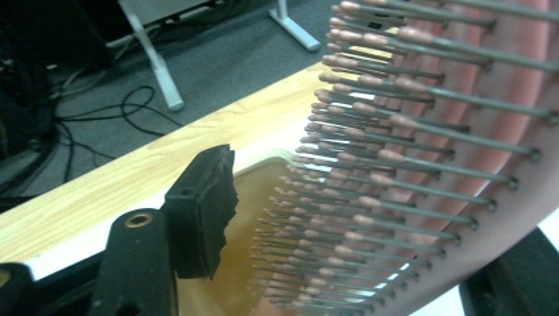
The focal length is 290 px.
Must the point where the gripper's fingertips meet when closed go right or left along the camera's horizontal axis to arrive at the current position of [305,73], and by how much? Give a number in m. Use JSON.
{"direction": "right", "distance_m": 0.026}

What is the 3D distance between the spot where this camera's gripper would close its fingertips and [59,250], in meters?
0.27

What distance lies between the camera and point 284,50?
4.903 feet

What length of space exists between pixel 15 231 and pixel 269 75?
1.21 m

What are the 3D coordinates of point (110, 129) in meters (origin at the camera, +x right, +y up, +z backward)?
(-0.768, 0.130, -1.290)

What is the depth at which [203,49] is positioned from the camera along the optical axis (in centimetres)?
160.9

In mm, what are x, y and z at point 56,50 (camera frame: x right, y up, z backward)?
(-1082, 522, -1373)

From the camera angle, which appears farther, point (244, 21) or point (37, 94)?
point (244, 21)

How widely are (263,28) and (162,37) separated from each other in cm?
62.1

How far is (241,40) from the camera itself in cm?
161.4

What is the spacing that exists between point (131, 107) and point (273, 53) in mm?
757

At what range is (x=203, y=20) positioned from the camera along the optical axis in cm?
180.8

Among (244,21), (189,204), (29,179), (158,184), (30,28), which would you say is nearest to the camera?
(189,204)

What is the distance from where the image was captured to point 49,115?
1332 millimetres

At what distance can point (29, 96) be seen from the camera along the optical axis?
49.90 inches

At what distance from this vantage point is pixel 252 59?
1.49m

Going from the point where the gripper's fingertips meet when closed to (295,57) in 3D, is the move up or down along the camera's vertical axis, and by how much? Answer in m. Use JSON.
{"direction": "up", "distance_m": 0.519}

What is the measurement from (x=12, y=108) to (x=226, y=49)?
3.184ft

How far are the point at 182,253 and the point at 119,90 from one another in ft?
5.41

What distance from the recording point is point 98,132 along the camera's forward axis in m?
1.29

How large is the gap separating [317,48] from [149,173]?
1.33m

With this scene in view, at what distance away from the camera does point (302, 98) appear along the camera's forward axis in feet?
1.21

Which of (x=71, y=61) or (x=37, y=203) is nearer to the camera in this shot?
(x=37, y=203)

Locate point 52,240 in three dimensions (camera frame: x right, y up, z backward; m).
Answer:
(-0.231, -0.083, -0.289)

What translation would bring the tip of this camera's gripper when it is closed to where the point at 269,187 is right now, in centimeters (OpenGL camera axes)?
(-1.5, -1.0, -5.4)

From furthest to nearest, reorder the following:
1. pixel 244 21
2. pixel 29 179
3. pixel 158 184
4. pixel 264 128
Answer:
pixel 244 21, pixel 29 179, pixel 264 128, pixel 158 184
